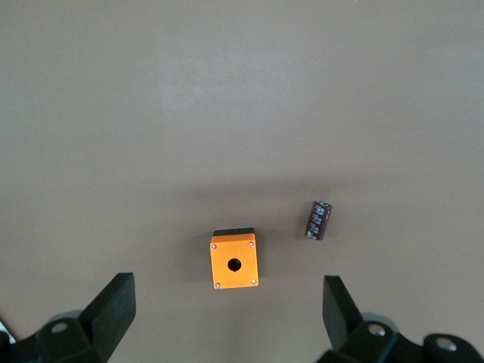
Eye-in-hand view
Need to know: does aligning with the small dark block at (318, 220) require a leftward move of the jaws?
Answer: No.
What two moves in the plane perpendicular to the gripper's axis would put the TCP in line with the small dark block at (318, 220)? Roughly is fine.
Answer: Shift 12 cm right and 7 cm down.
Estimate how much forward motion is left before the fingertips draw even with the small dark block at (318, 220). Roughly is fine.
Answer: Estimated 37 cm.
